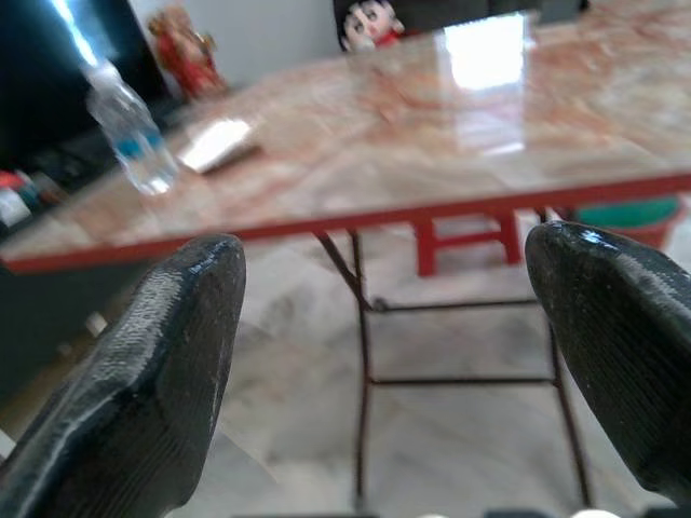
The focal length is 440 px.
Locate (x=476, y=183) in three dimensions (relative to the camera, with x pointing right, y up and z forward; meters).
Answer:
(0.109, 0.055, 0.354)

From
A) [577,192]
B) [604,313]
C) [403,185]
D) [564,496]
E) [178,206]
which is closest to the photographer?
[604,313]

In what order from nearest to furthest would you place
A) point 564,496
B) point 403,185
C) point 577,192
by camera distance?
point 577,192
point 403,185
point 564,496

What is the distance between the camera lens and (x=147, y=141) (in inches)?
19.54

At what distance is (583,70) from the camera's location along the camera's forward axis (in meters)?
0.54

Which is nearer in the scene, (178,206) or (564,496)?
(178,206)

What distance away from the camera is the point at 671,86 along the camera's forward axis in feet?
1.42

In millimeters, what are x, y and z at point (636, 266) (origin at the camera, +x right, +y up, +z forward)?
(46, -2, 68)

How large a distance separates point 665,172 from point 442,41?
77.2 cm

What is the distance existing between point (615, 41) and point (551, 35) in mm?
181

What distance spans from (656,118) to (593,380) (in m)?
0.40

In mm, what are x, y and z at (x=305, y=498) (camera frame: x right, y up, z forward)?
(-77, -522, 928)

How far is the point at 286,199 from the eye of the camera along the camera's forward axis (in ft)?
1.39

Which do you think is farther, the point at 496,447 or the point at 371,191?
the point at 496,447

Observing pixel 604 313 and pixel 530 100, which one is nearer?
pixel 604 313

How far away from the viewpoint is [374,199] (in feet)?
1.24

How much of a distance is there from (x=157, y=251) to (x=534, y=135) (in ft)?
1.22

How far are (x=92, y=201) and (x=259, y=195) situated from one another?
27.1 cm

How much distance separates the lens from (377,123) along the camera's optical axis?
21.83 inches

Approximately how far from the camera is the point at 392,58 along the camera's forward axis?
3.040ft

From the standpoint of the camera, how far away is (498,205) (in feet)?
1.07

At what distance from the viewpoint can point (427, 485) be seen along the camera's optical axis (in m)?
0.88

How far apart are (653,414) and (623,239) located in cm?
2.9
